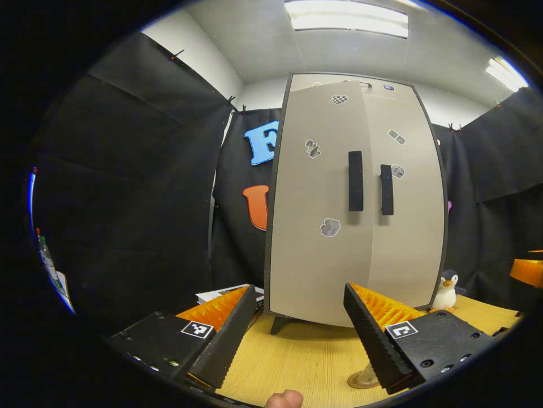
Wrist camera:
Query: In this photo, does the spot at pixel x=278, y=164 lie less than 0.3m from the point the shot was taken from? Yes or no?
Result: no
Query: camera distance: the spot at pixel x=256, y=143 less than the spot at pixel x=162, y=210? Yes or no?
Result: no
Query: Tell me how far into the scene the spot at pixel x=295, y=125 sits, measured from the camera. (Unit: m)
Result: That's 0.444m.
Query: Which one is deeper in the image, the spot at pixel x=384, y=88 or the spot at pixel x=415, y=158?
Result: Looks like the spot at pixel x=384, y=88.
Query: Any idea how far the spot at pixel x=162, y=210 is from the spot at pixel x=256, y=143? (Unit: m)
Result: About 0.713m apart.
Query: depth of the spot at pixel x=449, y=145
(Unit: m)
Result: About 0.737m.
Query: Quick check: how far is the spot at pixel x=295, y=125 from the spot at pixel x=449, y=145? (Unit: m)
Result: Just about 1.238m.
